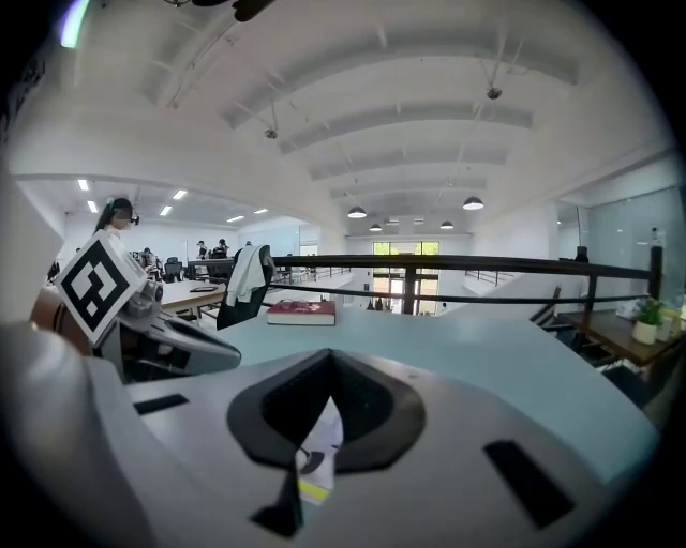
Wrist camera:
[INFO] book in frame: 1
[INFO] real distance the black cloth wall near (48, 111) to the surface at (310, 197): not in frame
